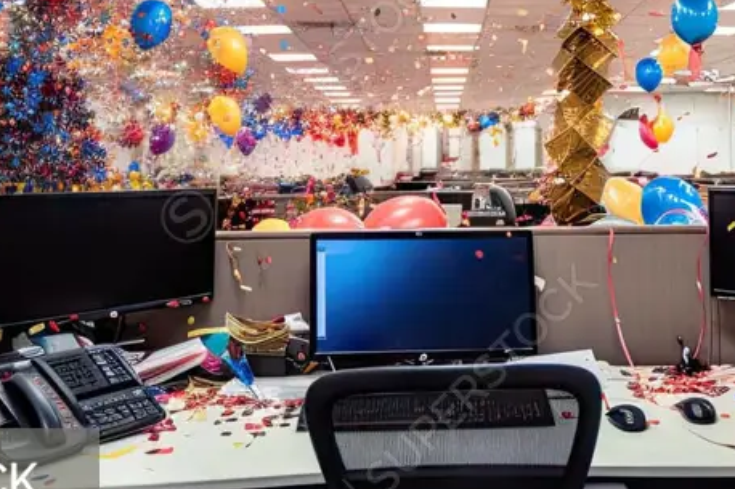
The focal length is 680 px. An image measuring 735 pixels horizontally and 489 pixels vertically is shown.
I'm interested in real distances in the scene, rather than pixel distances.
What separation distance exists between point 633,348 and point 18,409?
1592mm

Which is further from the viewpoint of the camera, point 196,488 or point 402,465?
point 196,488

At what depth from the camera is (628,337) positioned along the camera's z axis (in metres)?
2.05

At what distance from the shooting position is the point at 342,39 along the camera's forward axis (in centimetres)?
848

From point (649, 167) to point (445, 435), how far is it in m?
16.1

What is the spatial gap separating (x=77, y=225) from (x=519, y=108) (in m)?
16.8

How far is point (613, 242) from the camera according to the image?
202 cm

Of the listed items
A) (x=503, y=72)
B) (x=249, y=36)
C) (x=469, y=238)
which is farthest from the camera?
(x=503, y=72)

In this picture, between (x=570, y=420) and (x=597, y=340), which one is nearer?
(x=570, y=420)

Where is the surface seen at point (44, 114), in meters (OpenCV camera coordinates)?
(-1.41, -0.60, 3.15)

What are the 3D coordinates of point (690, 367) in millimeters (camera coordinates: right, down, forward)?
(944, 351, 1946)

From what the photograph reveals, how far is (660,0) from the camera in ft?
20.8

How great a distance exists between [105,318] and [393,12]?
5.75m

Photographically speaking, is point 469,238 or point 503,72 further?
point 503,72

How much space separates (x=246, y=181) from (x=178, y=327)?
6.48m

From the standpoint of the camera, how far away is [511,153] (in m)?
20.9

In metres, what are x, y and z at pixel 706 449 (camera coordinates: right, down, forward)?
(0.72, 0.43, 1.44)

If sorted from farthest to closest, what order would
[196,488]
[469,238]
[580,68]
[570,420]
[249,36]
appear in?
1. [249,36]
2. [580,68]
3. [469,238]
4. [196,488]
5. [570,420]

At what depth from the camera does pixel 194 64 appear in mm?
8428

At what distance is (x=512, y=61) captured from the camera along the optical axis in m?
10.3

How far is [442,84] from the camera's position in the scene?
13.2 meters

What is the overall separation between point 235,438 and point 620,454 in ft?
2.73

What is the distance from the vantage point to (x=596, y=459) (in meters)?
1.41
